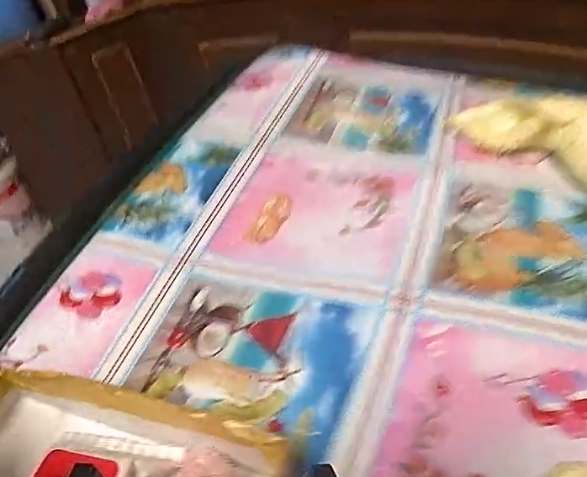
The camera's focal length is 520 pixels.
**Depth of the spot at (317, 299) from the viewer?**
Estimated at 12.3 in.

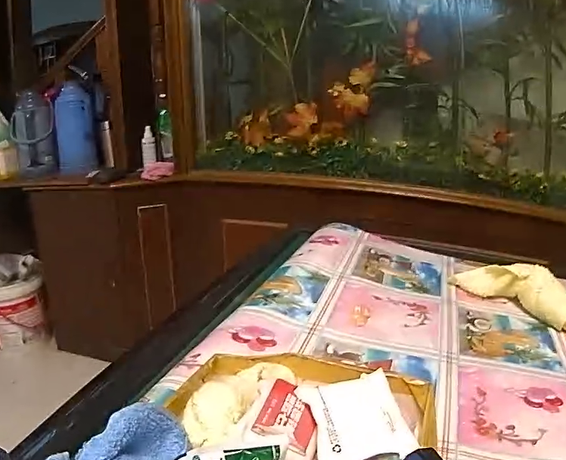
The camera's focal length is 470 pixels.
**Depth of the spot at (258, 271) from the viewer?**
Estimated at 24.9 in.

